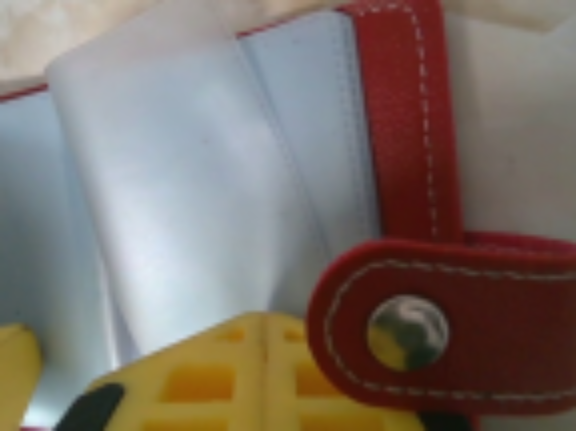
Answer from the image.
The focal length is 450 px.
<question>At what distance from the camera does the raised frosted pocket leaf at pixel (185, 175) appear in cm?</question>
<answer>~9.5 centimeters</answer>
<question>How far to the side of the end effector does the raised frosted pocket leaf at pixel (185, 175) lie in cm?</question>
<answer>Left by 1.7 centimeters</answer>
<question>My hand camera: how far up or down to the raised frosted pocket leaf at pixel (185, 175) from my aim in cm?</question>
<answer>Up by 3.0 centimeters</answer>
